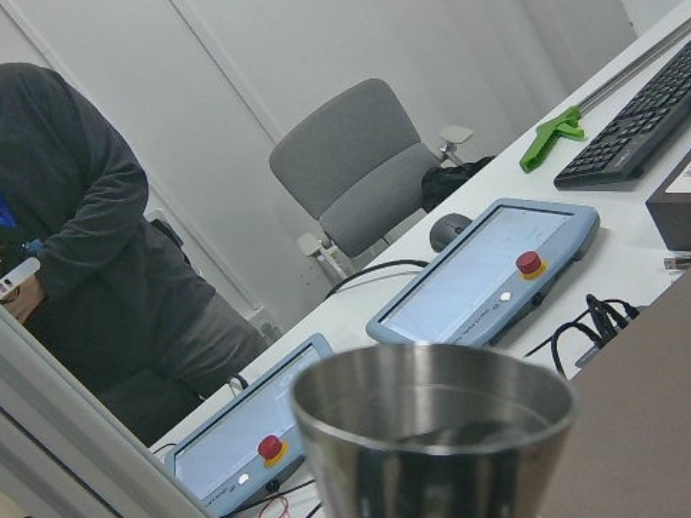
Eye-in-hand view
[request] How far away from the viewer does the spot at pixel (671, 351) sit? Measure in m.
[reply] Around 0.48 metres.
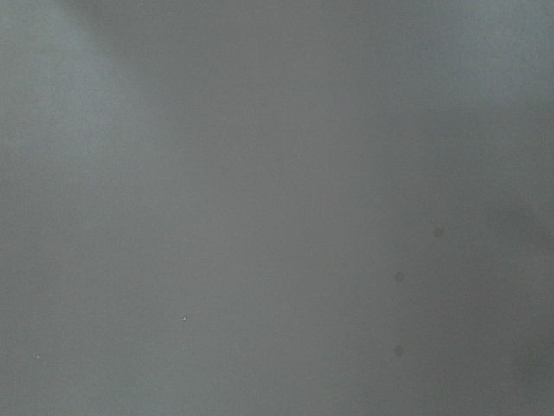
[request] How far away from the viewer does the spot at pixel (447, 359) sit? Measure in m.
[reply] Around 0.43 metres.
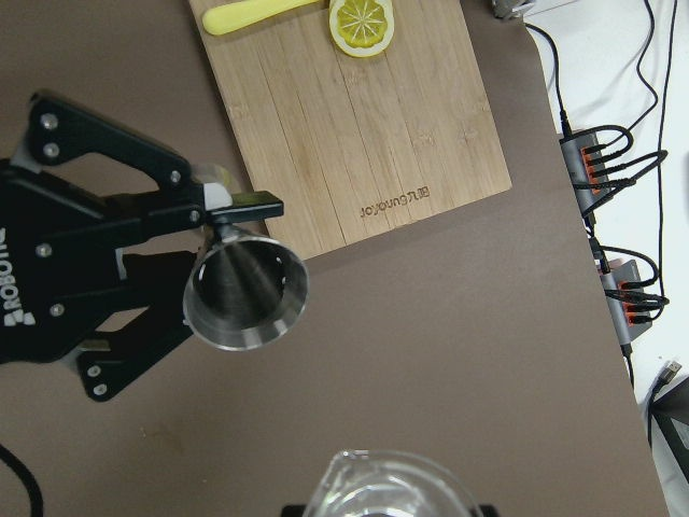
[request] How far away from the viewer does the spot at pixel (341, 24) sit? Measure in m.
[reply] Around 0.44 metres.
